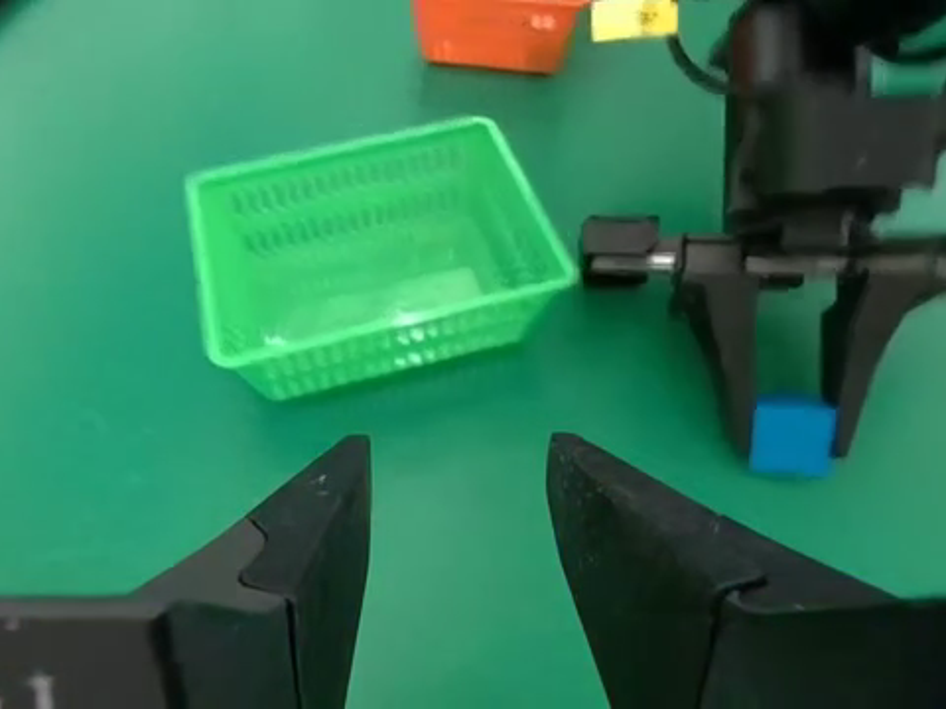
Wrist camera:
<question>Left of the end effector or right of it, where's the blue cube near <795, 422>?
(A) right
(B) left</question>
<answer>A</answer>
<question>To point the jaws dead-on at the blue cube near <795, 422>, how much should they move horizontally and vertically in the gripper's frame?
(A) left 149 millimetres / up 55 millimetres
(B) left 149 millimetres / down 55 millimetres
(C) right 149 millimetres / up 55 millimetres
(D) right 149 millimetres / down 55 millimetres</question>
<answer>D</answer>
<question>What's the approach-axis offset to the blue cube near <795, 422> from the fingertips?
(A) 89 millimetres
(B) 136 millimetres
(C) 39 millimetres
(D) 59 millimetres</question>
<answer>B</answer>
